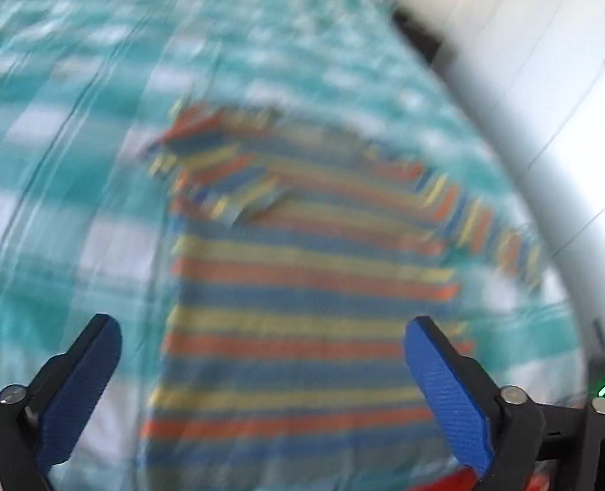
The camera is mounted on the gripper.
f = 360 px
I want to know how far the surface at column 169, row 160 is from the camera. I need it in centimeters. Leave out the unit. 40.6
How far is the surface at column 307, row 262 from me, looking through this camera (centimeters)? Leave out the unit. 39.9
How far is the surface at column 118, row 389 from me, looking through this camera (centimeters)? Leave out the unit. 24.8
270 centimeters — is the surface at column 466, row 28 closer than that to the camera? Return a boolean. true
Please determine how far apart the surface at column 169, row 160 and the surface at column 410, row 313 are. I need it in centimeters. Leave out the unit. 34.2
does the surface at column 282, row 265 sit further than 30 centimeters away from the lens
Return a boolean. true
